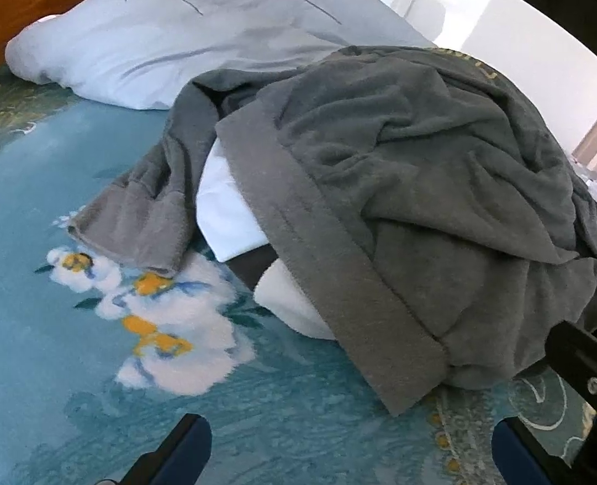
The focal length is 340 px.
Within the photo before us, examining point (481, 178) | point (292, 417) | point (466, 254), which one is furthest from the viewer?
point (481, 178)

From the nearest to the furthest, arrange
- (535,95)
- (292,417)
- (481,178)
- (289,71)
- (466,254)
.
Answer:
(292,417), (466,254), (481,178), (289,71), (535,95)

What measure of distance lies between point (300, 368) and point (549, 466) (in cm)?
13.6

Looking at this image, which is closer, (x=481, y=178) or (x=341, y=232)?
(x=341, y=232)

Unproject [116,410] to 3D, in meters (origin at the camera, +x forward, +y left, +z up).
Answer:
(0.135, 0.094, -0.076)

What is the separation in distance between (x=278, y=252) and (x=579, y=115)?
179.7cm

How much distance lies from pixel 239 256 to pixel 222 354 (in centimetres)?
5.7

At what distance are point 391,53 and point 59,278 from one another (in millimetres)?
323

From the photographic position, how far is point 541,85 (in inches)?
45.33

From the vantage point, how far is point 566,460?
0.477 feet

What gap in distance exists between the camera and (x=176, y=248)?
0.212 metres

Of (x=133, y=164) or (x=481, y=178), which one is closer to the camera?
(x=481, y=178)

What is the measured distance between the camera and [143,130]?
32.7cm

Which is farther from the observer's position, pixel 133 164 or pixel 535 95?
pixel 535 95

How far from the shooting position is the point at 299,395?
16.1cm

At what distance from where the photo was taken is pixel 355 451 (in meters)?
0.142

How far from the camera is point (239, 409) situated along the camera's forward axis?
15.0 cm

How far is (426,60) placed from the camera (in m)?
0.253

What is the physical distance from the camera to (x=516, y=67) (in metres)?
1.153

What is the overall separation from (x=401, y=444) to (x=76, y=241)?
25.0cm

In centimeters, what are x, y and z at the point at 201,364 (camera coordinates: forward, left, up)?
(16.4, 5.3, -6.2)

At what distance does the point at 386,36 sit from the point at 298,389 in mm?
816

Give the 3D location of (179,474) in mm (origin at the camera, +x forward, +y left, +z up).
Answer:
(73, 36, -61)
